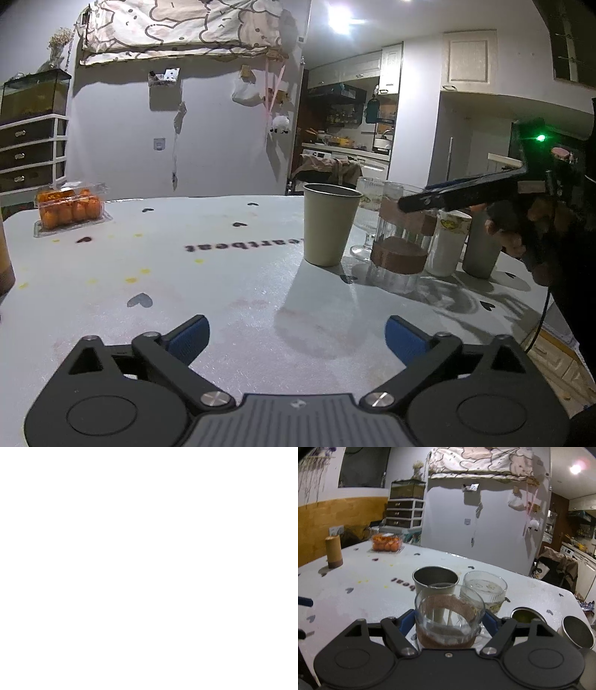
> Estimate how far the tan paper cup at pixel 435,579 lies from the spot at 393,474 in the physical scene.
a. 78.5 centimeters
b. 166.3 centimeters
b
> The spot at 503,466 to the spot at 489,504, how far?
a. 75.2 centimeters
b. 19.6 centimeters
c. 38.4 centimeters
c
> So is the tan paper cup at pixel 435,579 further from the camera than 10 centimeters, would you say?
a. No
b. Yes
b
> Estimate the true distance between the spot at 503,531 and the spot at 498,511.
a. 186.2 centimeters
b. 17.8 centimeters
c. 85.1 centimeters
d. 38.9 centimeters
b
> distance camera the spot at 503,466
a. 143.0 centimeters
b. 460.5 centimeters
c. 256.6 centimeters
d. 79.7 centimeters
d
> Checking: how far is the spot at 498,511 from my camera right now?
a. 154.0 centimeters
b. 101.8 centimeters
b
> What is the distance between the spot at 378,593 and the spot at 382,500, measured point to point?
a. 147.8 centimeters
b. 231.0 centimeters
a
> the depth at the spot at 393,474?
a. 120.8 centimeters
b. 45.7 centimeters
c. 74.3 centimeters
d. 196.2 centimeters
a
